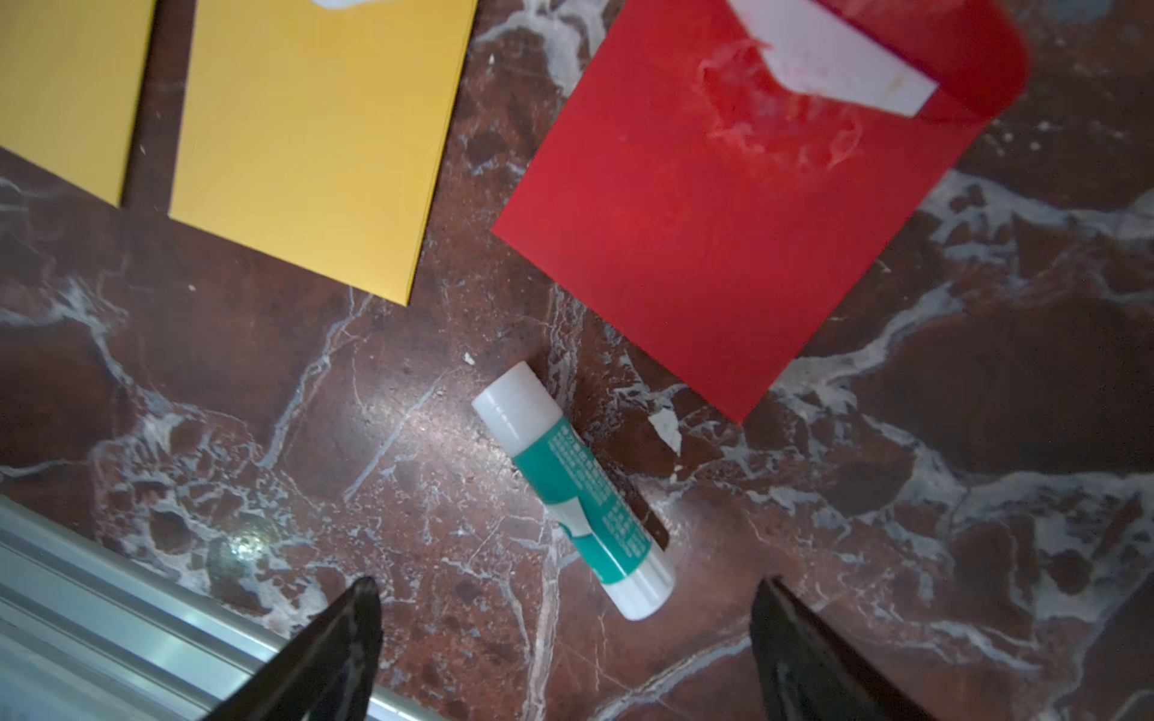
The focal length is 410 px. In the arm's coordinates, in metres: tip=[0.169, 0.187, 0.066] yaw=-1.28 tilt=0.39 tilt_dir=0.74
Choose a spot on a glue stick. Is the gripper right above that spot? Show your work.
Glue stick: pixel (571, 493)
Spot straight below the gripper: (586, 515)
Offset right in the image ≈ -0.004 m
Offset up in the image ≈ 0.007 m
Image right, in the arm's axes = (cos(yaw), sin(yaw)) = (cos(-1.28), sin(-1.28)) = (0.287, -0.958)
Image up, in the arm's axes = (-sin(yaw), cos(yaw)) = (0.958, 0.287)
Move = offset right * image right + offset up * image up = -0.004 * (0.287, -0.958) + 0.007 * (0.958, 0.287) = (0.006, 0.006) m
New position = tip + move = (0.169, 0.187) + (0.006, 0.006) = (0.175, 0.193) m
Distance to move = sqrt(0.006^2 + 0.006^2) = 0.008 m
Lined up (within 0.02 m)? 0.008 < 0.02, so yes
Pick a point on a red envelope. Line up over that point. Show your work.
Red envelope: pixel (719, 206)
Spot straight below the gripper: (586, 515)
Offset right in the image ≈ 0.041 m
Offset up in the image ≈ 0.094 m
Image right, in the arm's axes = (cos(yaw), sin(yaw)) = (cos(-1.28), sin(-1.28)) = (0.287, -0.958)
Image up, in the arm's axes = (-sin(yaw), cos(yaw)) = (0.958, 0.287)
Move = offset right * image right + offset up * image up = 0.041 * (0.287, -0.958) + 0.094 * (0.958, 0.287) = (0.102, -0.012) m
New position = tip + move = (0.169, 0.187) + (0.102, -0.012) = (0.271, 0.175) m
Distance to move = sqrt(0.102^2 + (-0.012)^2) = 0.103 m
Already lined up (within 0.02 m)? 0.103 >= 0.02, so no
